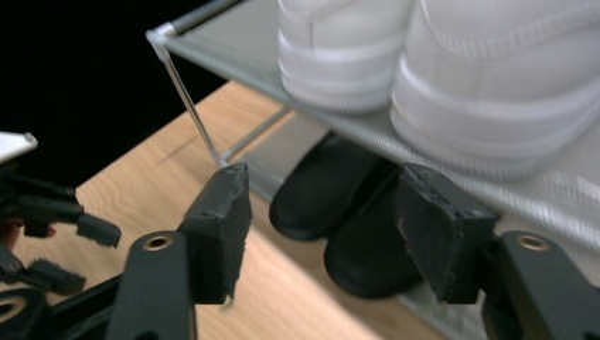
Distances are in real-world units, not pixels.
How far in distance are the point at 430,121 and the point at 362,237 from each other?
0.189 m

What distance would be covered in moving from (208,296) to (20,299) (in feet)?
0.114

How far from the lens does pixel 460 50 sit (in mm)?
118

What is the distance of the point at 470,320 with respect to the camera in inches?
10.68

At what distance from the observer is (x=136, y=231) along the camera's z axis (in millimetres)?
403

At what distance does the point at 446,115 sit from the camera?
13.3 cm

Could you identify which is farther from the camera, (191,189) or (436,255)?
(191,189)

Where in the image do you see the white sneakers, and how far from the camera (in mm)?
[452,85], 127 mm

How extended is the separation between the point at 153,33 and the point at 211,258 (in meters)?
0.325

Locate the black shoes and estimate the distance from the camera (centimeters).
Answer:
(354, 213), 33.0 centimeters

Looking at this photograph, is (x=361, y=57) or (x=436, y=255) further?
(x=361, y=57)

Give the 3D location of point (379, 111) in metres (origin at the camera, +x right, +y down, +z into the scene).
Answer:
(0.048, -0.035, 0.184)

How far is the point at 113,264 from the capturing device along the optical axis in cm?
37.5

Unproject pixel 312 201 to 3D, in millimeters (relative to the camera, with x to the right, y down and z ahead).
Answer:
(14, 36, 343)

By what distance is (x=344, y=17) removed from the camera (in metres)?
0.149

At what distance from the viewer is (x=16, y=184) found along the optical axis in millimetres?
272

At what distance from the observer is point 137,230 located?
403 mm

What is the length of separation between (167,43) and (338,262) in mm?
270
